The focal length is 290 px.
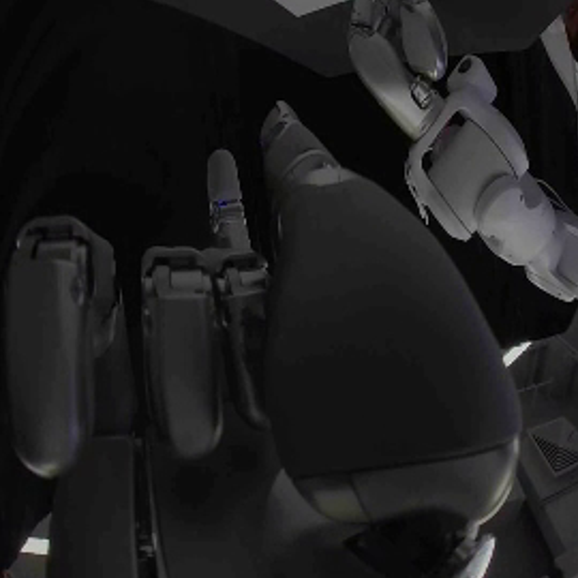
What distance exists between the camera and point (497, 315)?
44.82 inches

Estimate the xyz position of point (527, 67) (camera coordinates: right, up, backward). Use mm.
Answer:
(1086, 734, -843)

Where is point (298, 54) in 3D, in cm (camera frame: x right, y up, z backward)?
(2.3, 43.6, -57.4)

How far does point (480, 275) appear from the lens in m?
1.082

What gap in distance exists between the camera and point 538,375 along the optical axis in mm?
2300

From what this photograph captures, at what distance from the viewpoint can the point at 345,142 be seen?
3.260 feet

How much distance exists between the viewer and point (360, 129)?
3.193 ft

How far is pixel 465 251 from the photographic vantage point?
41.48 inches

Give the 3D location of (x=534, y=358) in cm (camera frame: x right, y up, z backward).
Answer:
(240.0, -67.2, -224.8)

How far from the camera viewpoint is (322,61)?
0.636 m

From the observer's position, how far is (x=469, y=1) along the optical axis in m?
0.307

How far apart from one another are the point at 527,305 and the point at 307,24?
1.395 metres

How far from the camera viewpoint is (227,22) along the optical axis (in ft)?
1.250
